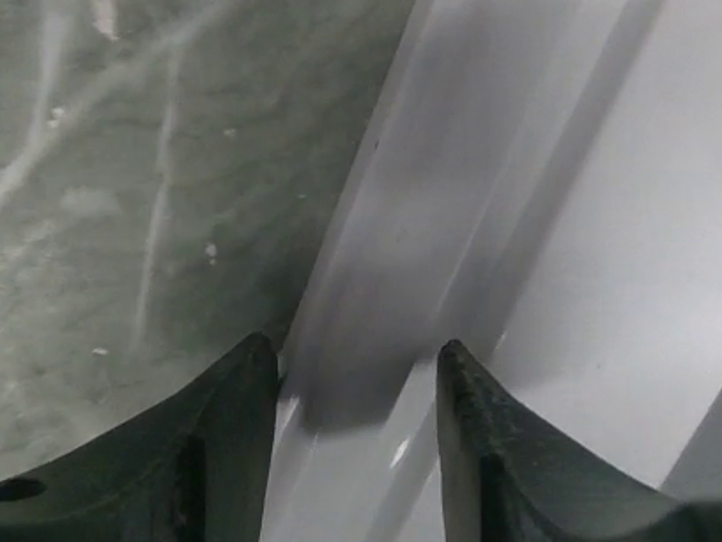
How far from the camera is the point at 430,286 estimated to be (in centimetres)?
15.8

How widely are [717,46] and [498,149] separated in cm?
4.9

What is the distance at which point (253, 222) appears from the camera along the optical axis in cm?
14.3

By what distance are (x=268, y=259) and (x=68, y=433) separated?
0.054 m

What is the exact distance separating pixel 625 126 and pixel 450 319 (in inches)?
2.10

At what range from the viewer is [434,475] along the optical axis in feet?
0.600

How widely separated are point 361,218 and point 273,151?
22 mm

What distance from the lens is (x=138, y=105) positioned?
0.130 metres

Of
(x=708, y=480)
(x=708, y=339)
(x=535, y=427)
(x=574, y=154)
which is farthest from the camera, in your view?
(x=708, y=480)

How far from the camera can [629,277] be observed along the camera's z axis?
0.554 feet

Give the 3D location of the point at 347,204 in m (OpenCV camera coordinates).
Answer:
(-0.002, -0.013, 0.145)

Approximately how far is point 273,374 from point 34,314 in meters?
0.045

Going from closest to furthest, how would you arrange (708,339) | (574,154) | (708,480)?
1. (574,154)
2. (708,339)
3. (708,480)

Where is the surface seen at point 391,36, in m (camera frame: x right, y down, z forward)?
(0.006, -0.041, 0.133)

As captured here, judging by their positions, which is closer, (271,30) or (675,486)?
(271,30)

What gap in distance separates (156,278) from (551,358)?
8.9 centimetres

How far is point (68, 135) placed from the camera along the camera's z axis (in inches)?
5.10

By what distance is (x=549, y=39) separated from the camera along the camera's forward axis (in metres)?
0.139

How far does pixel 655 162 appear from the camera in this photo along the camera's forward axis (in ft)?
0.514

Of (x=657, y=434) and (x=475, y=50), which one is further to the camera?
(x=657, y=434)

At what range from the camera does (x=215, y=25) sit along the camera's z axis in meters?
0.126

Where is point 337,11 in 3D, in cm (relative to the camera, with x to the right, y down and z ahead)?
(-0.4, -4.4, 12.9)

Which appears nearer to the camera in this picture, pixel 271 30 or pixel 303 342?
pixel 271 30
